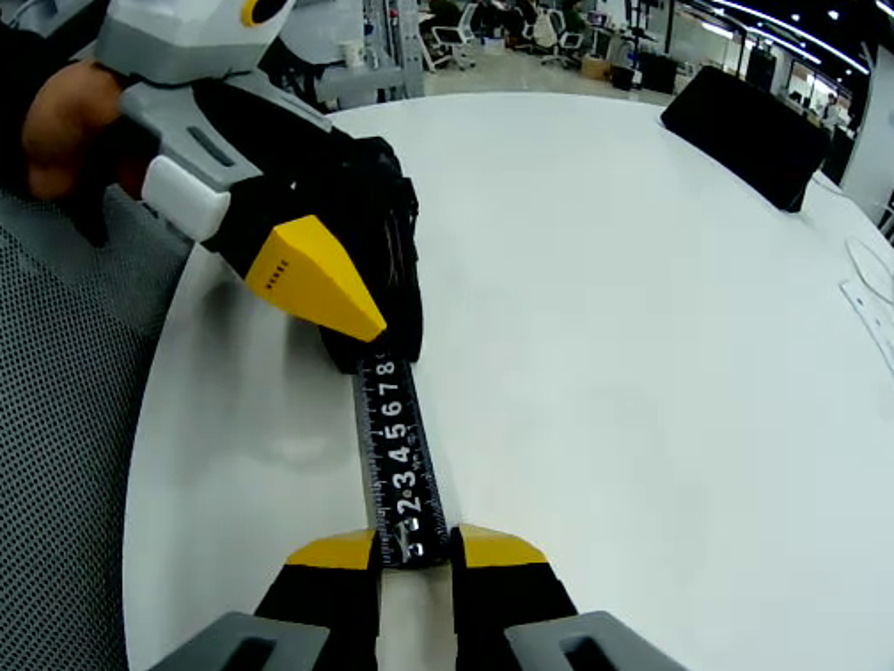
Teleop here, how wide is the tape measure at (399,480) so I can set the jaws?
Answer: 24 millimeters
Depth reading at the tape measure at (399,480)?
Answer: 124 millimeters
